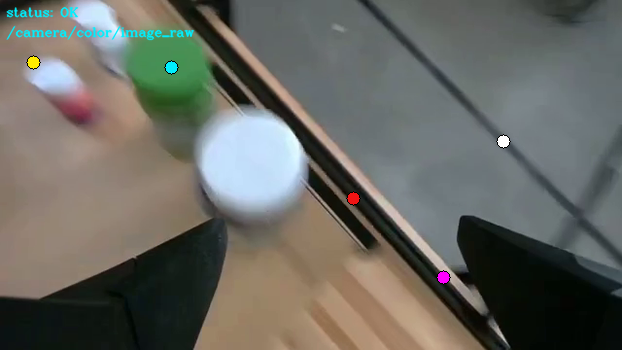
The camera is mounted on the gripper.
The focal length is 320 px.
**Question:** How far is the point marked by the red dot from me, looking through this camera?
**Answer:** 422 mm

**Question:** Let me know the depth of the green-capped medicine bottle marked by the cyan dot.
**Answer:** 179 mm

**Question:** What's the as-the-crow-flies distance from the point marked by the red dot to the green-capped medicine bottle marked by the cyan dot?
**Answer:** 292 mm

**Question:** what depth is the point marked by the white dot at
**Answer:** 1586 mm

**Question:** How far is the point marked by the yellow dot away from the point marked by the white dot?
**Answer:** 1757 mm

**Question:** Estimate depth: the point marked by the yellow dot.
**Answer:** 386 mm

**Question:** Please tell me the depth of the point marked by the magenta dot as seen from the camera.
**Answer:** 423 mm

